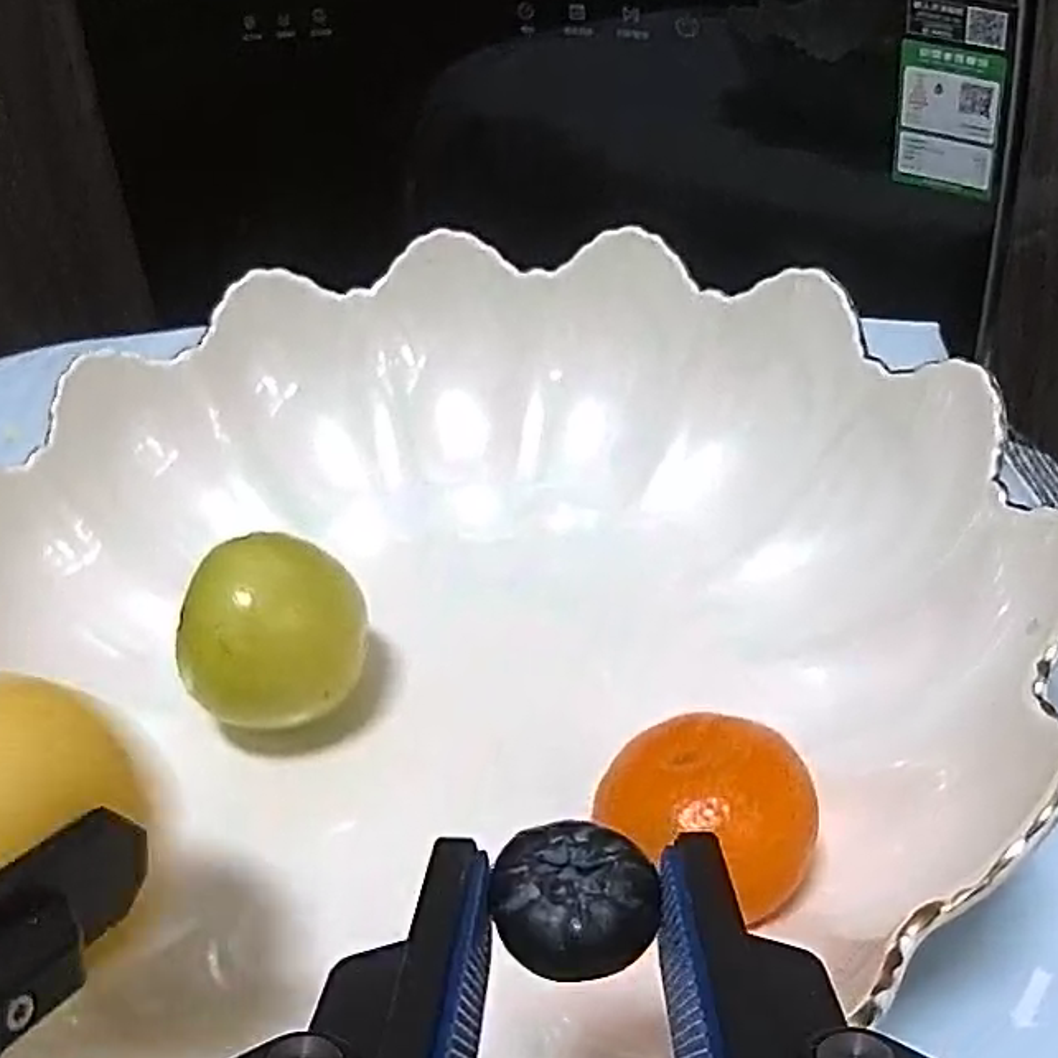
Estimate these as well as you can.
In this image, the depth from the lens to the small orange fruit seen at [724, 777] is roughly 18.6 cm.
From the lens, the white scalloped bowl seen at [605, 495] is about 30.1 cm away.
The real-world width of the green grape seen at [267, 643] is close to 4.5 cm.
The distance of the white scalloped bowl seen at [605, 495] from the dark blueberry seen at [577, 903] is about 19.9 cm.
